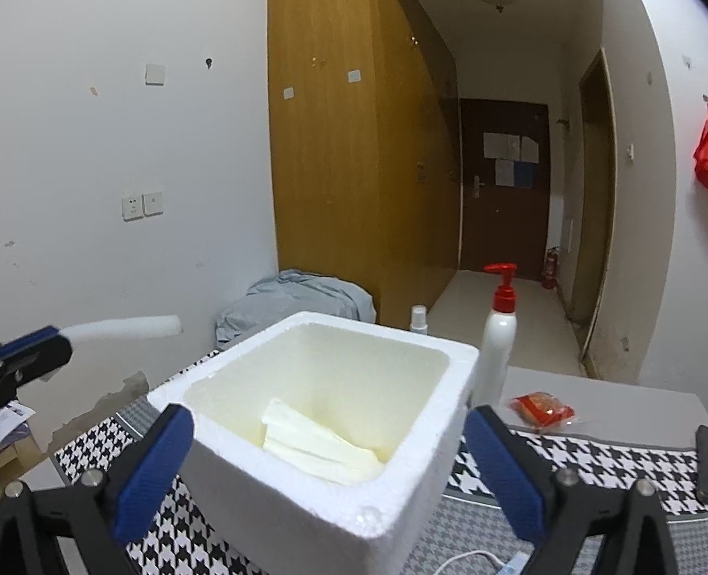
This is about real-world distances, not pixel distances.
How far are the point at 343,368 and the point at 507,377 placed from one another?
31.6 cm

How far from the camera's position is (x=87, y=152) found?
74.4 cm

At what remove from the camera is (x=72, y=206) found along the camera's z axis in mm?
737

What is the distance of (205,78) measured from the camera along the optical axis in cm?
110.7

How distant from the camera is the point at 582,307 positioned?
2270 mm

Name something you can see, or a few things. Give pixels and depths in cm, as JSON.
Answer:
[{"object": "red snack packet", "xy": [542, 408], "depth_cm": 35.6}, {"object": "red-pump bottle", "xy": [499, 333], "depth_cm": 33.5}, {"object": "dark door", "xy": [504, 189], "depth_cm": 333.6}, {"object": "small spray bottle", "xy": [418, 320], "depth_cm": 40.9}, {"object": "wooden wardrobe", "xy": [349, 151], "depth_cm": 140.1}, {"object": "box", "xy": [328, 462], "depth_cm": 26.9}]

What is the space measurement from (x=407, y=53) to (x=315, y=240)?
1.300 metres

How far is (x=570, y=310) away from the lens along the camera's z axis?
2.382 meters

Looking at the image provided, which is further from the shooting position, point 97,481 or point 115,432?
point 115,432

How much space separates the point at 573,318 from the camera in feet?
7.770

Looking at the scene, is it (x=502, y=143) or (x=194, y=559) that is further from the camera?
(x=502, y=143)

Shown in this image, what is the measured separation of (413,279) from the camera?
206.7 centimetres

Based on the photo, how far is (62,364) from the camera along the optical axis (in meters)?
0.123

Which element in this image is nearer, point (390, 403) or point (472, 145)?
point (390, 403)

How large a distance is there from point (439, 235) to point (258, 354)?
8.491ft

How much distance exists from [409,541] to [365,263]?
140.5 centimetres

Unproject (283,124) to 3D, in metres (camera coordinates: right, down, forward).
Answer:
(-0.342, -0.834, 1.494)

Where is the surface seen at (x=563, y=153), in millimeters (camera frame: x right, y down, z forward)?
(2339, -1520, 2880)
